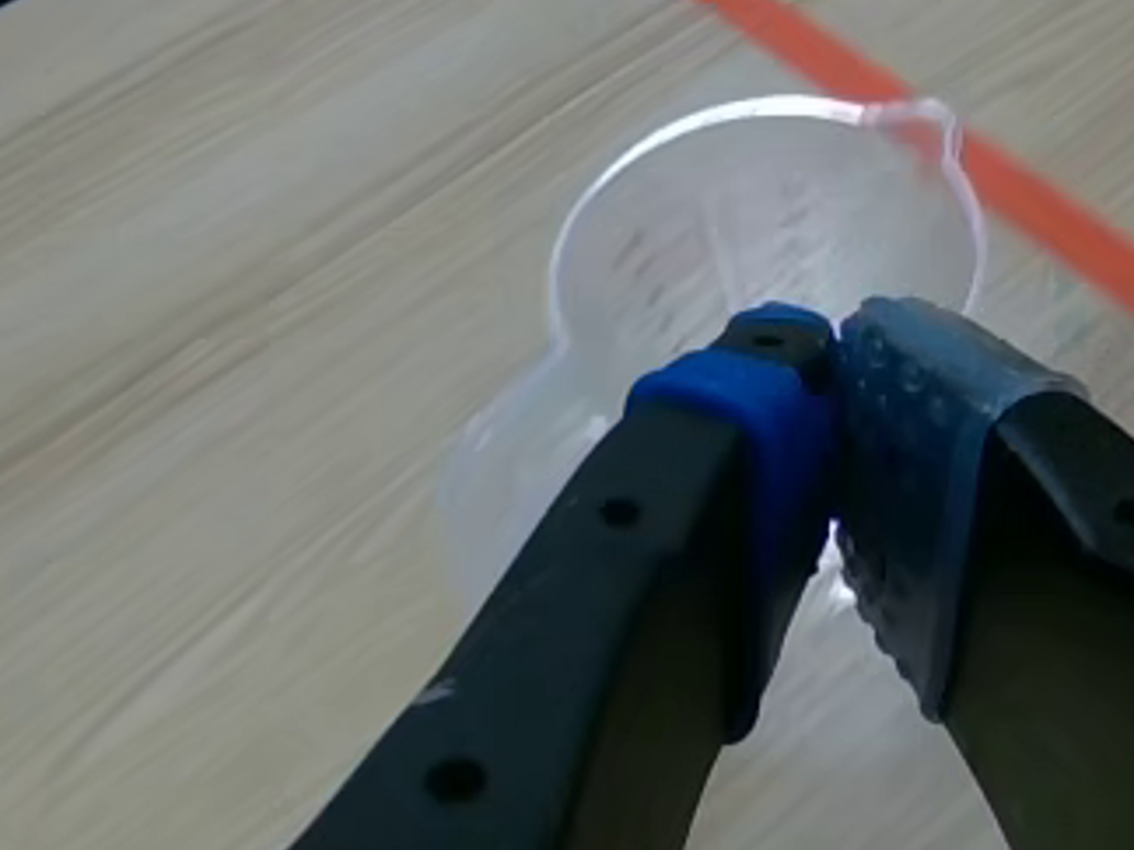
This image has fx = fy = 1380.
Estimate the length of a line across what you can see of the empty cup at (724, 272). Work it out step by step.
True size ≈ 12.6 cm
Edges: (458, 436), (957, 131)
Size in the image = √((957 - 458)² + (436 - 131)²) = 585 px
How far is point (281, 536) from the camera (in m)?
0.365
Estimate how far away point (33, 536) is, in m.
0.376
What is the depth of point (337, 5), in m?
0.508
